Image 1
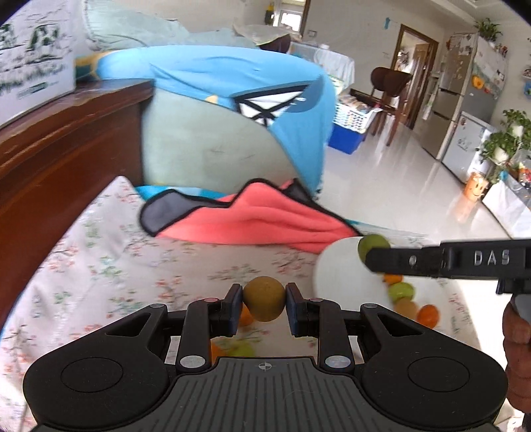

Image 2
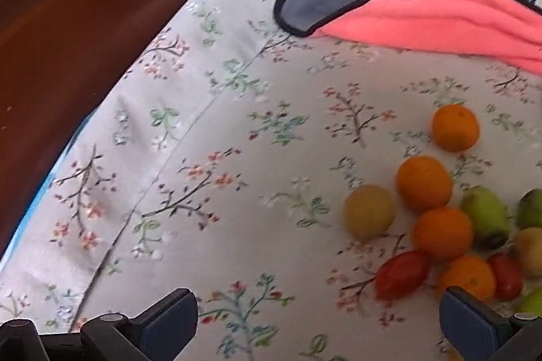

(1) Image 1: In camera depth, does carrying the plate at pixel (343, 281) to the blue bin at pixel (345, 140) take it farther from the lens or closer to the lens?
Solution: farther
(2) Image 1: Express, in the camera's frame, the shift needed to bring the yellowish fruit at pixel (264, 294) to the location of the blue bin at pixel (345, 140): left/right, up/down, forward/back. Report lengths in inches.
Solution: right by 22.3 / up by 26.6 / forward by 58.2
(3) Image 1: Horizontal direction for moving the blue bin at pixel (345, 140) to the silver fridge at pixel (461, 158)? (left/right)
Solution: right
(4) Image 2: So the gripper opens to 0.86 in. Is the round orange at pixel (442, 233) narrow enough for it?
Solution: no
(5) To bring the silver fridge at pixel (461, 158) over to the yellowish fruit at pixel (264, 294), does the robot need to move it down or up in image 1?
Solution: down
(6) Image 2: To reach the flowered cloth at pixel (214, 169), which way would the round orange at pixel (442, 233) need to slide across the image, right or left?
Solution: left
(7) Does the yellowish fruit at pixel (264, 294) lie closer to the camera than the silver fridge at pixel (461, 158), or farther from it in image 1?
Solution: closer
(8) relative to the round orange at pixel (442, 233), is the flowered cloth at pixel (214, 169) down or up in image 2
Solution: up
